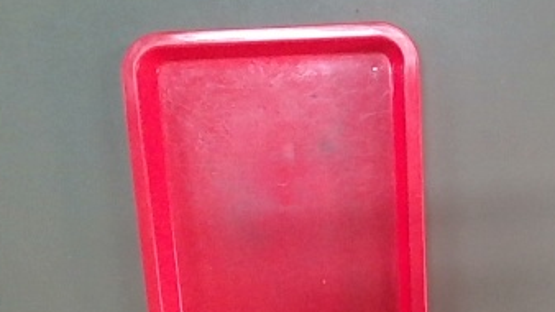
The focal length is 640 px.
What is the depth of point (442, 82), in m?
0.596
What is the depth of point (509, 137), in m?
0.607
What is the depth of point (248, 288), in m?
0.632
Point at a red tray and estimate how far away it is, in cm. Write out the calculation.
Position in the image: (275, 204)
Edges: (136, 210), (423, 197)
Span in the image = sqrt((423 - 136)**2 + (210 - 197)**2) = 287 px
True span ~ 26.7 cm
Distance = focal length * true span / span in the image = 640 * 26.7 / 287 = 59.5 cm
